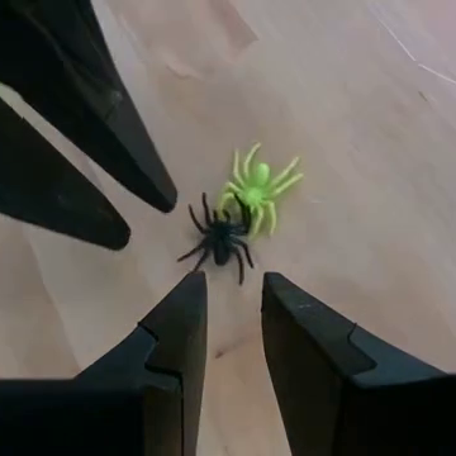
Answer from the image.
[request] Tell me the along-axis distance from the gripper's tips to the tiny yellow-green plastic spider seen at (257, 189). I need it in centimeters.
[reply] 4.7 centimeters
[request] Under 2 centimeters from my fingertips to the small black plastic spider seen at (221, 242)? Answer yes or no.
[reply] no
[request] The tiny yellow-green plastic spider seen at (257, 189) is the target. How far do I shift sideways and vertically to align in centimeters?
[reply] 0.9 centimeters to the right, 1.6 centimeters up
